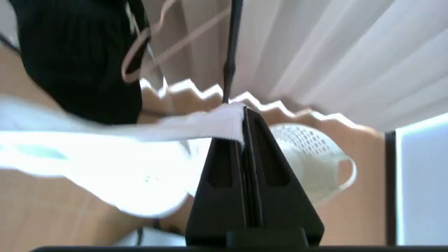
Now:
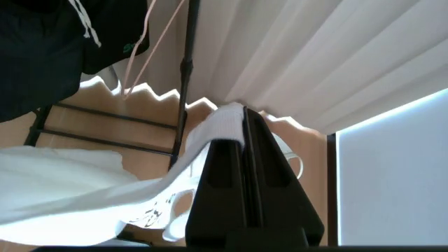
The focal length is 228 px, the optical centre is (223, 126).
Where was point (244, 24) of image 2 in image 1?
[289, 18]
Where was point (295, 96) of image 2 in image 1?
[346, 92]
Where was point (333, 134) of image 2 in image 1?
[392, 131]
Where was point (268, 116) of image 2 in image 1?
[314, 114]
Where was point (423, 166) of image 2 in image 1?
out of view
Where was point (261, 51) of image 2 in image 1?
[308, 46]
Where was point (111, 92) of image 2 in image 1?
[157, 92]
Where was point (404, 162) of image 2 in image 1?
out of view
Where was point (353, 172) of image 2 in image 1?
[418, 176]
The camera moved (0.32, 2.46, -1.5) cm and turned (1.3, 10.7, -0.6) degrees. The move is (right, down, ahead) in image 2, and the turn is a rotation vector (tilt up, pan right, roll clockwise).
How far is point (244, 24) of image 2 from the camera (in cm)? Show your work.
Match in image 1: (289, 18)
Lens distortion: small
Without the rotation = (289, 18) rotated by (-1.3, -10.7, 0.6) degrees = (245, 28)
Disparity in y = 28 − 24 = 4 px, too small to triangulate
Depth by eye ≈ 82.3 cm
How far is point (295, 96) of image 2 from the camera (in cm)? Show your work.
Match in image 1: (346, 92)
Lens distortion: small
Without the rotation = (346, 92) rotated by (-1.3, -10.7, 0.6) degrees = (296, 101)
Disparity in y = 101 − 96 = 5 px, too small to triangulate
Depth by eye ≈ 120.2 cm
